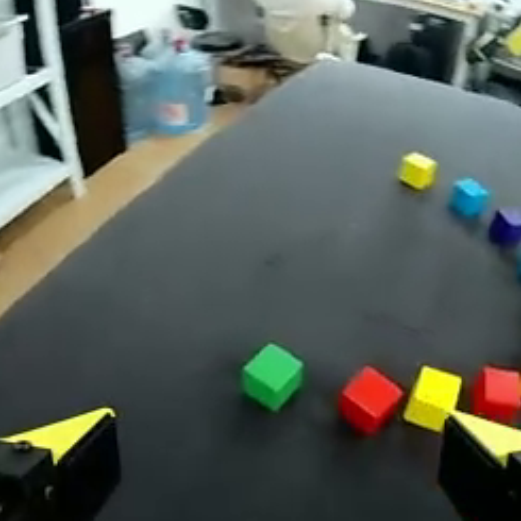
Tell me the distance between the red cube near [368, 398] and the green cube near [273, 373]. Answer in mm. Return JSON. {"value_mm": 67}
How far off is the green cube near [273, 373] from whoever took this picture? Answer in mm. Return JSON. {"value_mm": 296}
For my lab report, what is the width of the green cube near [273, 373]? Answer in mm. Return JSON. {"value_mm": 41}
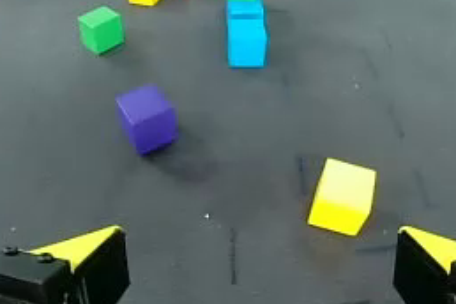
Tell me the distance between the green cube near [99, 27] and the blue cube near [246, 30]. Answer in mm. Return JSON. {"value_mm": 130}
How far off is the blue cube near [246, 30] from whoever took this picture? Answer in mm. Return JSON. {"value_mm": 306}
For my lab report, what is the width of the yellow cube near [343, 195]? Answer in mm. Return JSON. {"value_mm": 31}
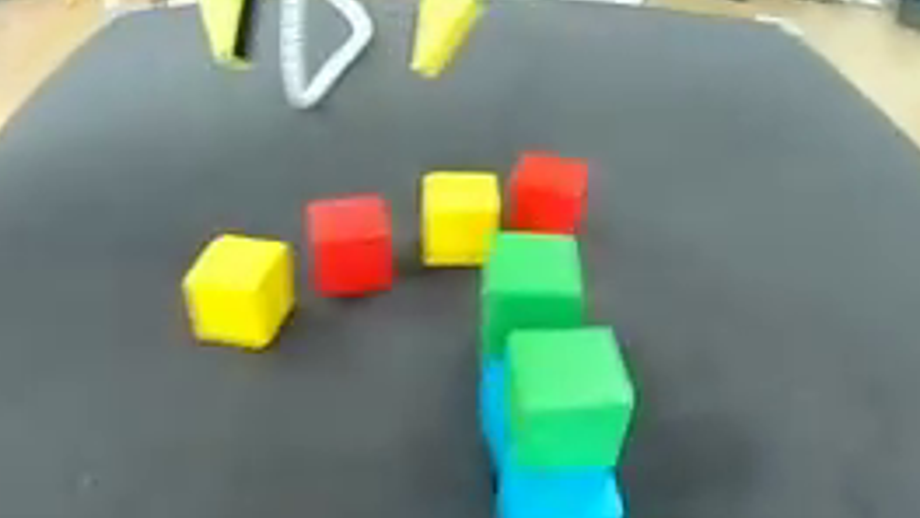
Tell me the distance between the green cube near [571, 397] and the solid red cube near [355, 260]. Answer in mm. Return JSON. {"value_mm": 142}
How far off is the solid red cube near [355, 260] from whoever took this picture? Answer in mm. Return JSON. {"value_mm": 298}
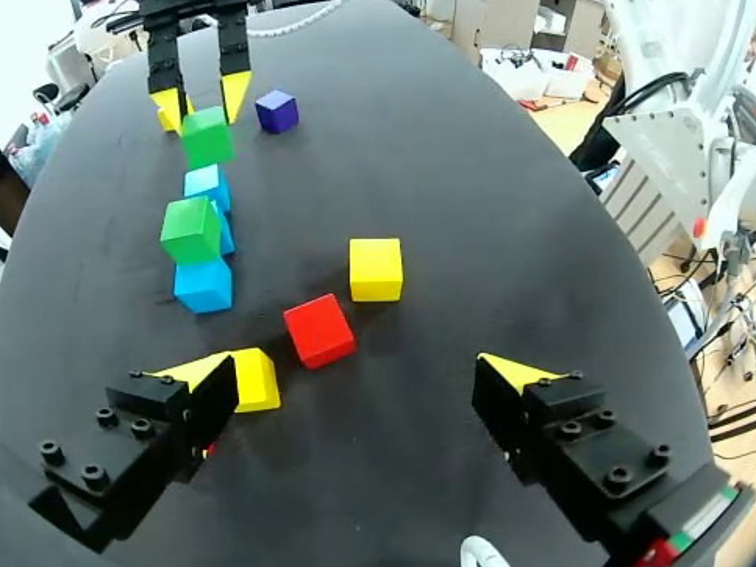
Tell me the distance between the red cube near [324, 339] and the blue cube near [202, 286]. Answer in mm. Return JSON. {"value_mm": 83}
How far off is the yellow cube near [375, 258] from whoever took this picture? Answer in mm. Return JSON. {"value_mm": 194}
